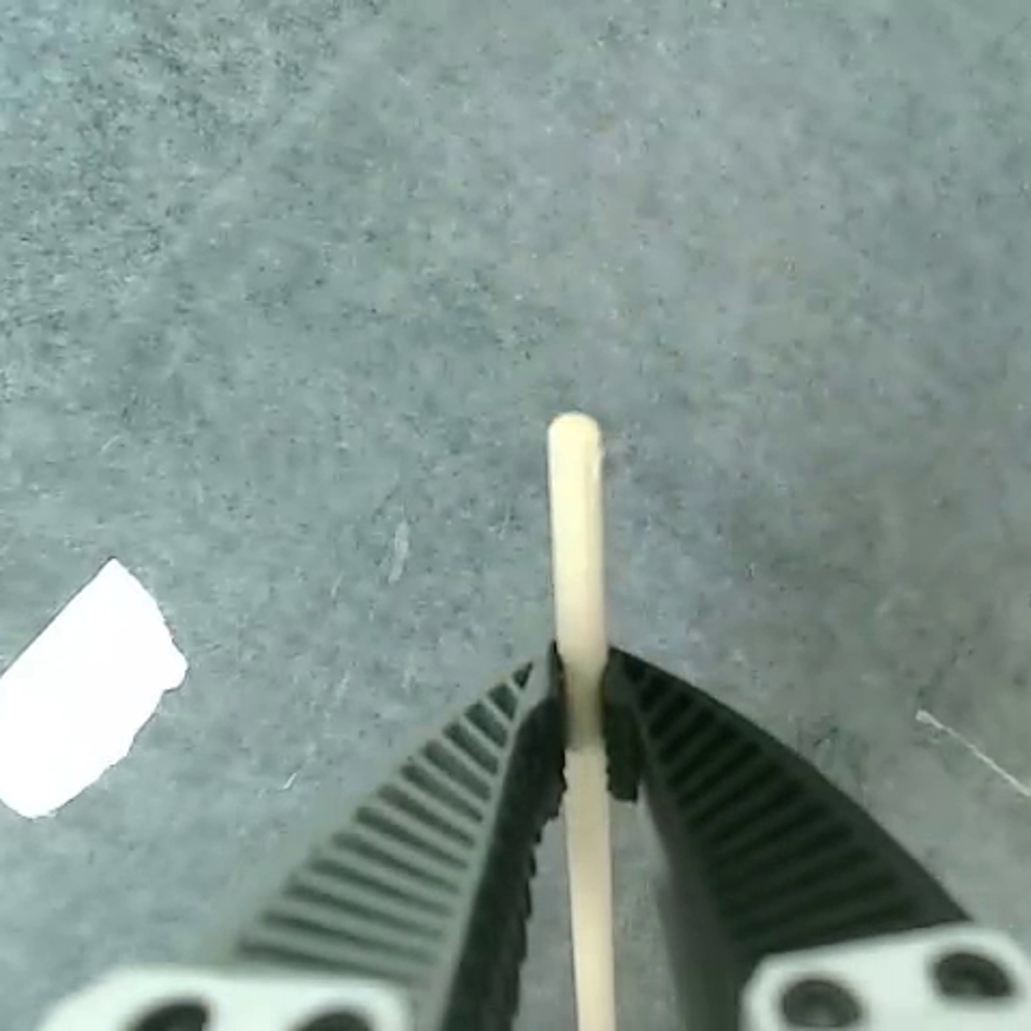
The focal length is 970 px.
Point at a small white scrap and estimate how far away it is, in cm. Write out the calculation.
Pixel: (71, 686)
Endpoints: (22, 655), (126, 752)
Apparent span = √((126 − 22)² + (752 − 655)²) = 142 px
Real span ≈ 3.4 cm
Depth = focal length × real span / apparent span = 970 × 3.4 / 142 = 23.2 cm
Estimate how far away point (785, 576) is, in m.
0.272
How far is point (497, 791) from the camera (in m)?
0.099
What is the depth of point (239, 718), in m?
0.246
